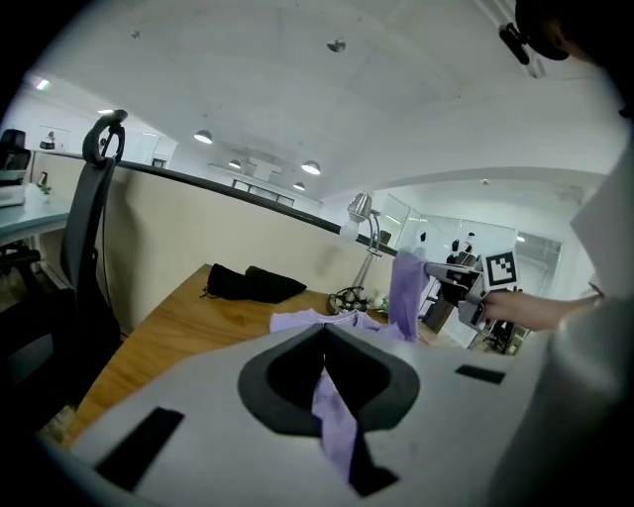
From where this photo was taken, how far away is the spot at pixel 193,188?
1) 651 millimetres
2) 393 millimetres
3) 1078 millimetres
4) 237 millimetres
2)
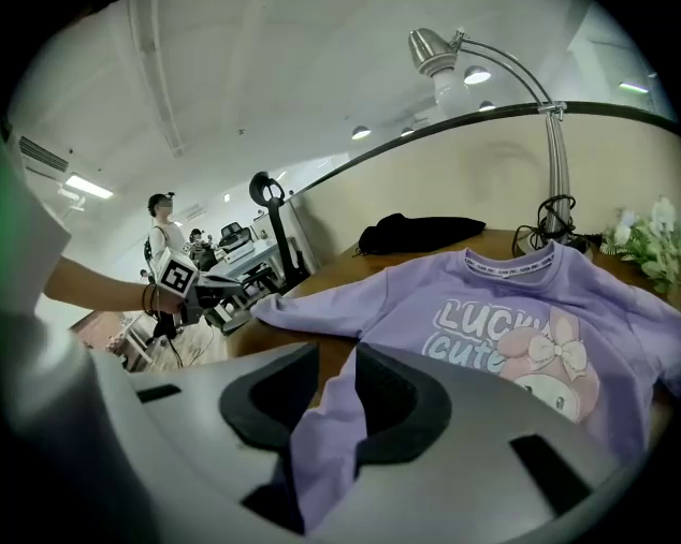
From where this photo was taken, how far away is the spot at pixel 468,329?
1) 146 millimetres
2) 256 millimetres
1)
